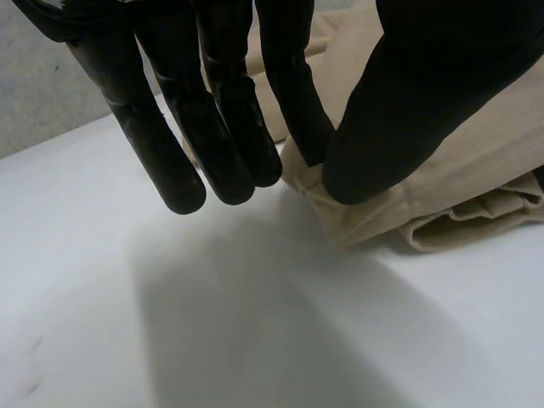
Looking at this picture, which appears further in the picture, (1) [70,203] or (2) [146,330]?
(1) [70,203]

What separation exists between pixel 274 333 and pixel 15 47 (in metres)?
0.66

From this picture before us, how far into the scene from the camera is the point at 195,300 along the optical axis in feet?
0.47

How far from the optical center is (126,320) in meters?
0.14

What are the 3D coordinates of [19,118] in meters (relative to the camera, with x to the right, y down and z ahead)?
(-0.438, -0.153, 0.572)

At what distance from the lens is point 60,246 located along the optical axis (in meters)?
0.22

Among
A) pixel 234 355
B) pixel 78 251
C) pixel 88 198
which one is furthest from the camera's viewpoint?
pixel 88 198

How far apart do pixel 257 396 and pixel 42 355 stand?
10.0 cm

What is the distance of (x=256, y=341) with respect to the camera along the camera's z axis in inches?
4.73

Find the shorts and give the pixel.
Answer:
(476, 170)

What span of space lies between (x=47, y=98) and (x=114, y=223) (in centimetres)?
49.9

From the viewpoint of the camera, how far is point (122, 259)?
0.606ft

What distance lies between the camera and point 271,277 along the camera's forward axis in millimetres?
146

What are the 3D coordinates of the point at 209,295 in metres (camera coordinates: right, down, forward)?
(-0.027, 0.038, 0.144)

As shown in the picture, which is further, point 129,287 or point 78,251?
point 78,251

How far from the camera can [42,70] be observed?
562 millimetres

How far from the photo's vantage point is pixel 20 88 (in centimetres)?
55.8
